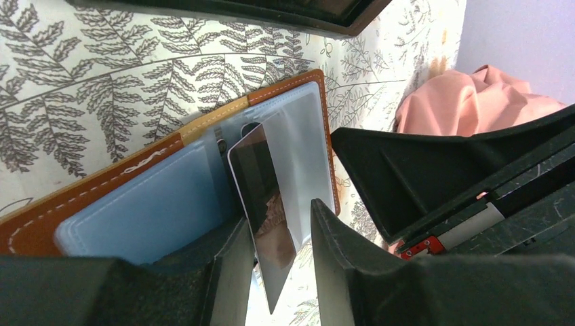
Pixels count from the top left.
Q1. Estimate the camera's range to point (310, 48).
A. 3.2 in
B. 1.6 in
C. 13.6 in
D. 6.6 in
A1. D

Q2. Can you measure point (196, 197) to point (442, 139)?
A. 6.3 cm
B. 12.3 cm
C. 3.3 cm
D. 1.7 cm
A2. B

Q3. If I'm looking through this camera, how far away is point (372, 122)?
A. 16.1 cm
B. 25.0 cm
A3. B

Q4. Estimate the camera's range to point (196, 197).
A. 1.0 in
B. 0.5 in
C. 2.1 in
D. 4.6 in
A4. D

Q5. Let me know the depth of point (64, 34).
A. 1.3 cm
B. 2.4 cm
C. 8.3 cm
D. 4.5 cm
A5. C

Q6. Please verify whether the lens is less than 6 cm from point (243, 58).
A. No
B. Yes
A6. A

